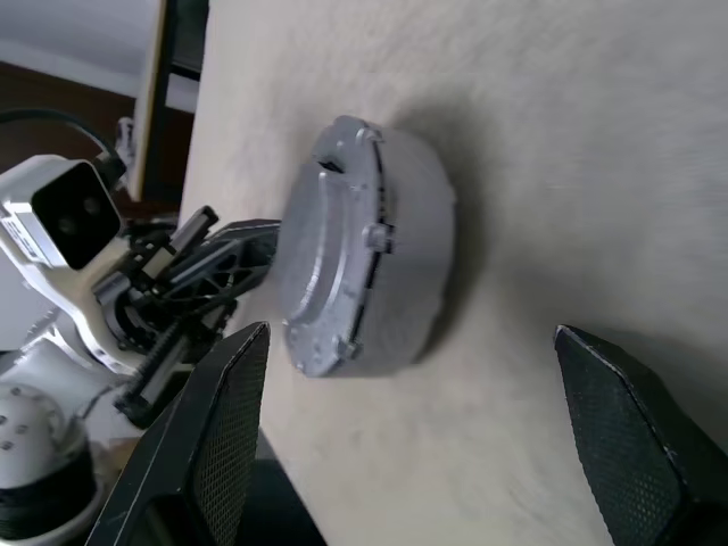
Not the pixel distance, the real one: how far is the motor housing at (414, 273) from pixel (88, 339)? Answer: The distance is about 16.8 cm.
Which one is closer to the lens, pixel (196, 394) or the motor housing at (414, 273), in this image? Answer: Pixel (196, 394) is closest.
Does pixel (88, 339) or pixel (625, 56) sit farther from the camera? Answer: Pixel (88, 339) is more distant.
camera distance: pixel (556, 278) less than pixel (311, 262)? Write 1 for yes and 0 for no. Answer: 1
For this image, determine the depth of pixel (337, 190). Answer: Somewhere near 12.4 cm.
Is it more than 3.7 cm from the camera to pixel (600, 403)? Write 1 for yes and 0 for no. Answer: 1
